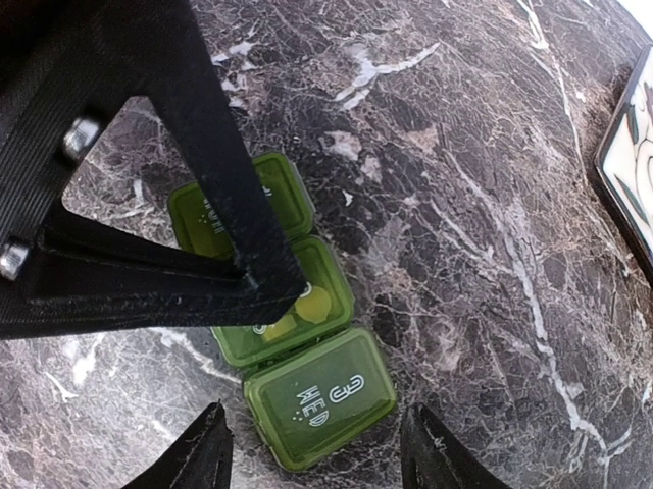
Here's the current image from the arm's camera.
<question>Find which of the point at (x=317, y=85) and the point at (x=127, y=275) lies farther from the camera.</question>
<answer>The point at (x=317, y=85).</answer>
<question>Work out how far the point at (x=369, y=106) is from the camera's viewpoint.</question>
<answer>I'd estimate 0.139 metres.</answer>
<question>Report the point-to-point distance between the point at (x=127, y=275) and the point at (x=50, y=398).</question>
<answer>That's roughly 0.100 metres.</answer>
